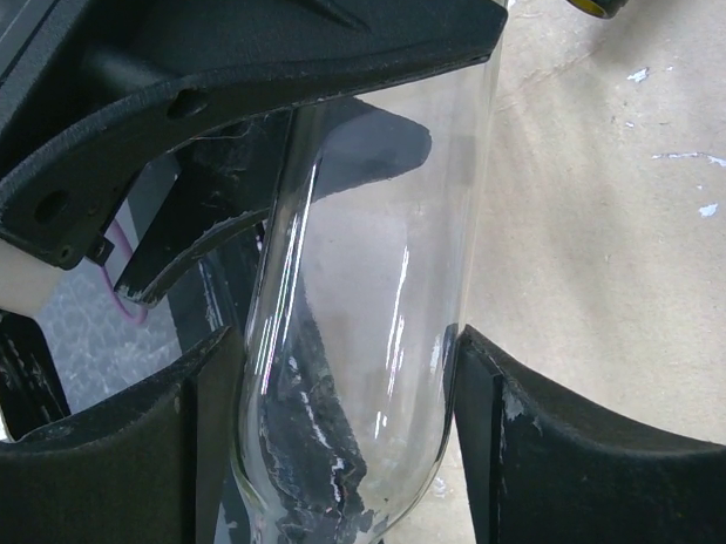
closer: point (271, 434) or point (652, 382) = Point (271, 434).
closer: point (543, 291) or point (405, 491) = Point (405, 491).
closer: point (209, 416) or point (156, 255) = Point (209, 416).
point (141, 326) depth from viewpoint = 0.440 meters.
